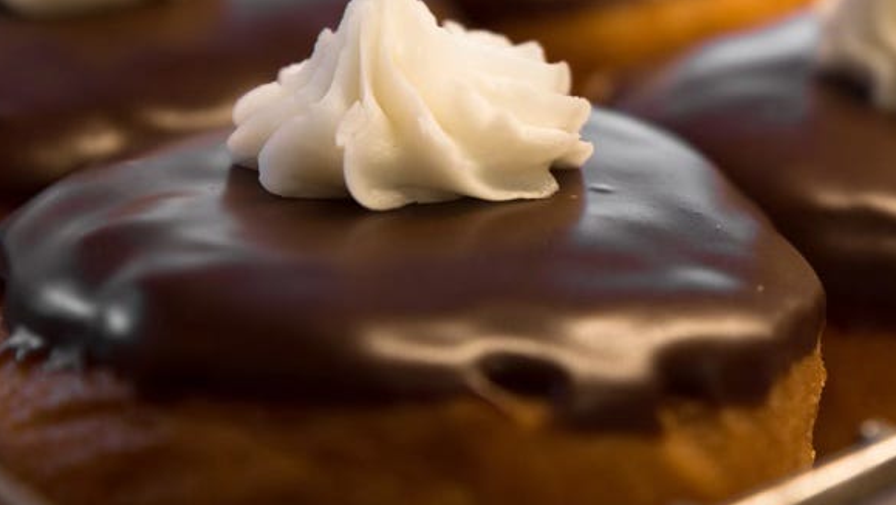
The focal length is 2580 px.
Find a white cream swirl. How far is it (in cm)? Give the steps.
Location: (412, 112)
Opposite edges: (232, 112), (588, 112)
Apparent size = 588 - 232 = 356 px
Physical size: about 3.6 cm
Depth = focal length * physical size / apparent size = 2580 * 3.6 / 356 = 26.1 cm
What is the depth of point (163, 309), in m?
0.235
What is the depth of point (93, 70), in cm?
31.3
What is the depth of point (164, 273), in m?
0.238
